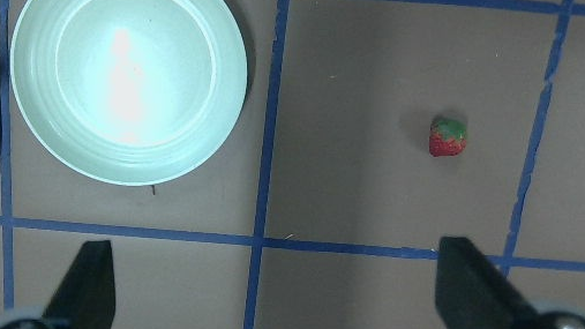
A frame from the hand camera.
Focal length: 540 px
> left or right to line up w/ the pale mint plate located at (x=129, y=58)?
left
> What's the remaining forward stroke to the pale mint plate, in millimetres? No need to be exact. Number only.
312
